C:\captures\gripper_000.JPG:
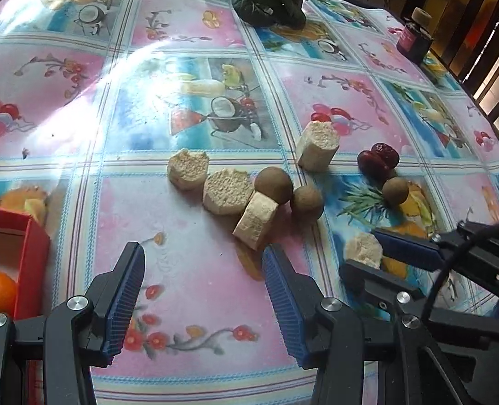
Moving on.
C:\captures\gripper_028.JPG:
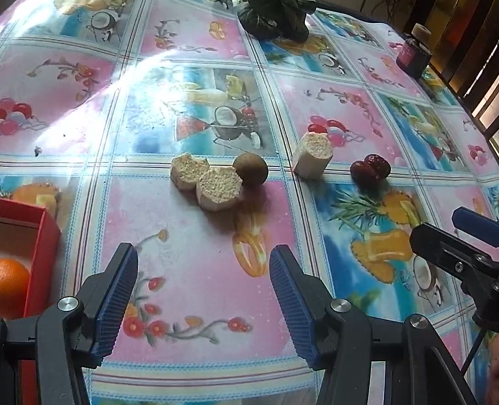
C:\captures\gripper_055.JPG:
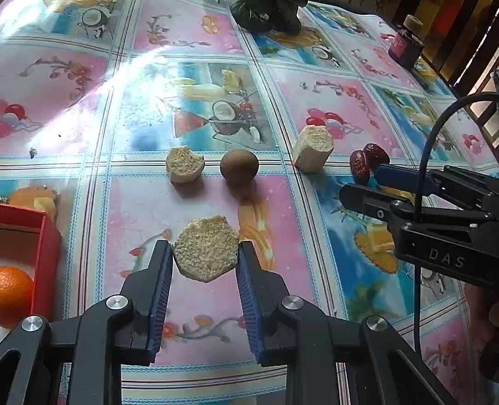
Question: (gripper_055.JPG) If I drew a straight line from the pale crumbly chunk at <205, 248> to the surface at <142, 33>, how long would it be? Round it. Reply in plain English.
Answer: The actual distance between the pale crumbly chunk at <205, 248> and the surface at <142, 33> is close to 28 centimeters.

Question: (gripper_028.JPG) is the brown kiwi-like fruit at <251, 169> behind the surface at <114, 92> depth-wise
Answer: no

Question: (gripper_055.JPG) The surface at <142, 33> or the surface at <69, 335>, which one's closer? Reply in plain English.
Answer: Weighing the surface at <69, 335> against the surface at <142, 33> for camera distance, the nearer is the surface at <69, 335>.

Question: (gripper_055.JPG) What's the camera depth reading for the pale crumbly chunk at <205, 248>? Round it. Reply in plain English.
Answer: Measured from the camera, the pale crumbly chunk at <205, 248> is 12 centimeters away.

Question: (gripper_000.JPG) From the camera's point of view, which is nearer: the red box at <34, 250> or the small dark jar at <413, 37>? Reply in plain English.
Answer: Of the red box at <34, 250> and the small dark jar at <413, 37>, nearest the camera position is the red box.

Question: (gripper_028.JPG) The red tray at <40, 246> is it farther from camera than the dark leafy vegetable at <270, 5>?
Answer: no

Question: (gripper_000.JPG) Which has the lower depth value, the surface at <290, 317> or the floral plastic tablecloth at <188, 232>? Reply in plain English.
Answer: Of the floral plastic tablecloth at <188, 232> and the surface at <290, 317>, the one nearer the lens is the surface at <290, 317>.

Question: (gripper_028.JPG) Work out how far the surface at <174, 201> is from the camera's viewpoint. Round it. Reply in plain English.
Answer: The estimated depth of the surface at <174, 201> from the camera is 19 centimeters.

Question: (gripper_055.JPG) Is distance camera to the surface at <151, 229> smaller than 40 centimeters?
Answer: yes

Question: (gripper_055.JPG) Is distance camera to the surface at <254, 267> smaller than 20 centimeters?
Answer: yes

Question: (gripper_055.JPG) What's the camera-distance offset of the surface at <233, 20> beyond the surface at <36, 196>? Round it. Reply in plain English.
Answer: The offset in depth of the surface at <233, 20> relative to the surface at <36, 196> is 19 centimeters.

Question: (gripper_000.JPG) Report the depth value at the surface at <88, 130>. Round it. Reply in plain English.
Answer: The distance from the camera to the surface at <88, 130> comes out to 18 centimeters.

